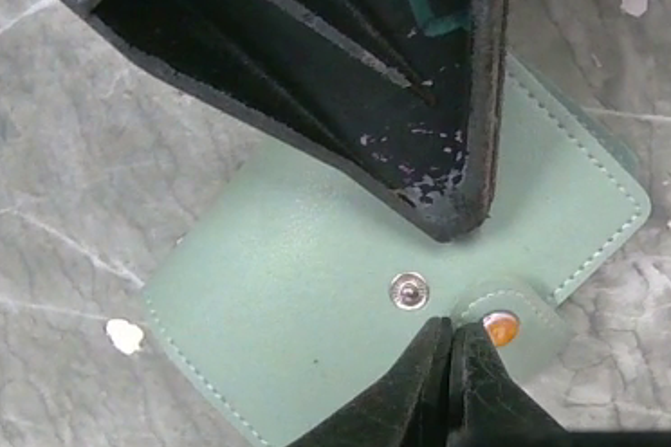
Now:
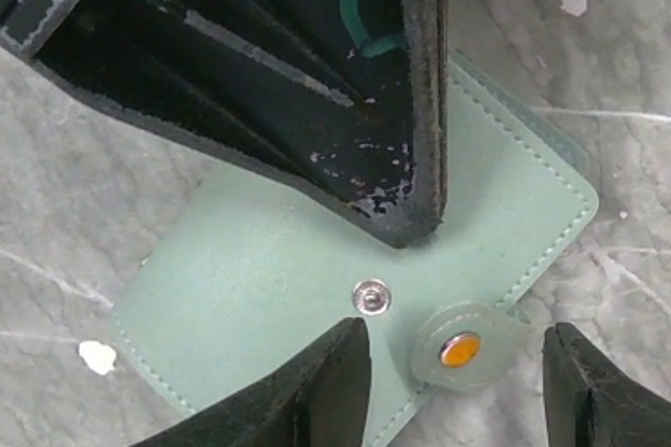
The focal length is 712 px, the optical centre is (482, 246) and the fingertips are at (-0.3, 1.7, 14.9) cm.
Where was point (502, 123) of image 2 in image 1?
[556, 119]
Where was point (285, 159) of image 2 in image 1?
[334, 139]
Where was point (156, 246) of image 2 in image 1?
[191, 226]
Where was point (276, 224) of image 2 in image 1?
[317, 210]
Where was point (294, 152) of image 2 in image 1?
[344, 133]
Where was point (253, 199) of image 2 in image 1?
[295, 182]
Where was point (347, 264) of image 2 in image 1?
[386, 255]
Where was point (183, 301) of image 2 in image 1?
[216, 284]
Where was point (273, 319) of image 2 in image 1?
[306, 306]
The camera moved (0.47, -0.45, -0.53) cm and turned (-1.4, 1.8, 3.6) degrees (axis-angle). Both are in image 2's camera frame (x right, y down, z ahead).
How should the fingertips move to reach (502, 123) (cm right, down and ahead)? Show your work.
Match in image 1: (556, 119)
Lens distortion: small
With the camera's turn undone = (556, 119) rotated by (1.4, -1.8, -3.6) degrees = (525, 98)
Shift in y = 98 - 123 = -25 px
Pixels from centre = 98 - 246 = -148 px
Depth = (focal length * move down - pixels from centre * move ahead) / shift = (712 * (-0.45) - (-148) * (-0.53)) / (-25) = (-320.4 - 78.44) / (-25) = -398.84 / (-25) = 16.0 cm
Right of the camera = (x - centre x) * depth / focal length = (502 - 482) * 16.0 / 712 = 0.4 cm
Down from the camera = (y - centre y) * depth / focal length = (123 - 246) * 16.0 / 712 = -2.8 cm
Offset = (right, down, depth) - fingertips = (0.4, -2.8, 16.0) - (-0.3, 1.7, 14.9) = (0.7, -4.5, 1.1) cm
Between the fingers? no
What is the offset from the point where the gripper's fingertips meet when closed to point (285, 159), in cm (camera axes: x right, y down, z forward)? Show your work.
Match in image 1: (334, 139)
Lens distortion: small
With the camera's turn undone = (334, 139) rotated by (1.4, -1.8, -3.6) degrees = (303, 131)
Shift in y = 131 - 159 = -28 px
Pixels from centre = 131 - 246 = -115 px
Depth = (focal length * move down - pixels from centre * move ahead) / shift = (712 * (-0.45) - (-115) * (-0.53)) / (-28) = (-320.4 - 60.95) / (-28) = -381.35 / (-28) = 13.6 cm
Right of the camera = (x - centre x) * depth / focal length = (285 - 482) * 13.6 / 712 = -3.8 cm
Down from the camera = (y - centre y) * depth / focal length = (159 - 246) * 13.6 / 712 = -1.7 cm
Offset = (right, down, depth) - fingertips = (-3.8, -1.7, 13.6) - (-0.3, 1.7, 14.9) = (-3.5, -3.4, -1.3) cm
Between the fingers? no
